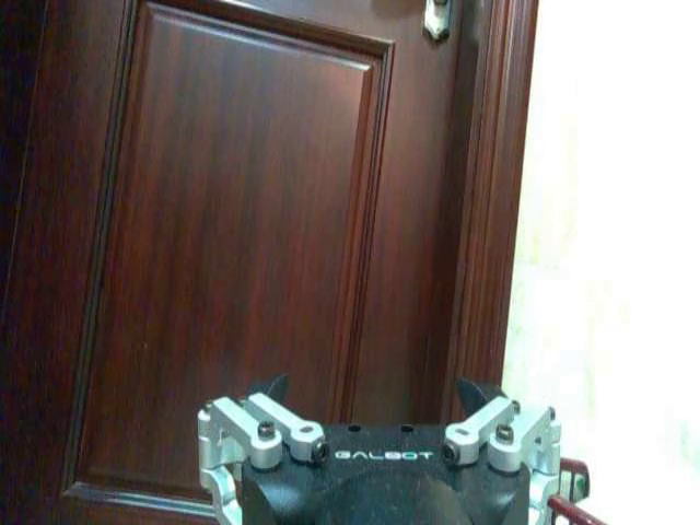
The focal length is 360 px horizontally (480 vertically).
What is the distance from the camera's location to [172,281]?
1.855 feet

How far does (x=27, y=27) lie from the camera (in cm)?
52.3

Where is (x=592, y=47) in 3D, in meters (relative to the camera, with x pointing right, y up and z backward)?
(0.364, 0.252, -0.541)

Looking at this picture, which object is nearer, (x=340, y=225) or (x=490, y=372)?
(x=490, y=372)

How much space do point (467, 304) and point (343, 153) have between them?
0.896 feet

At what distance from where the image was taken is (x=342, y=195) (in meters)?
0.60

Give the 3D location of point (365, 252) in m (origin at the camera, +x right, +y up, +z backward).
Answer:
(0.018, 0.019, -0.597)

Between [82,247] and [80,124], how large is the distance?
5.74 inches

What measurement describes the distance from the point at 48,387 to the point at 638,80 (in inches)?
38.48

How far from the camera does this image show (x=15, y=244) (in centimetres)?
54.1

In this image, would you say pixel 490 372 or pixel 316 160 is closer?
pixel 490 372

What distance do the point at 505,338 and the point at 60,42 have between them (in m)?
0.75

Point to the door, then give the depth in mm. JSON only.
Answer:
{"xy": [242, 242], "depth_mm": 578}

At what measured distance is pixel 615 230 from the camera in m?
0.53

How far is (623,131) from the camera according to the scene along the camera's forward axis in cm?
54.0

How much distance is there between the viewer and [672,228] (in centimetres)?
54.0

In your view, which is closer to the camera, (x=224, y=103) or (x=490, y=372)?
(x=490, y=372)

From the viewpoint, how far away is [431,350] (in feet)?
1.87
